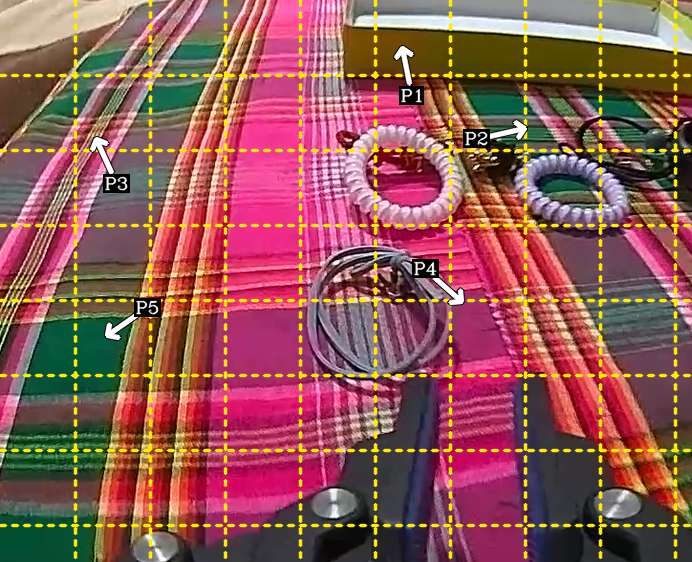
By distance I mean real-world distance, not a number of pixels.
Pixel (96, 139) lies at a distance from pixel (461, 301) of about 22.4 centimeters.
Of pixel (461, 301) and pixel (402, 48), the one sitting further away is pixel (402, 48).
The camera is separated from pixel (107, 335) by 19.4 centimeters.
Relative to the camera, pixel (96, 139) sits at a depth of 30.2 centimeters.
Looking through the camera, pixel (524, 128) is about 30.2 centimeters away.
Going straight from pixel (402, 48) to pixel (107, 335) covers 24.5 centimeters.
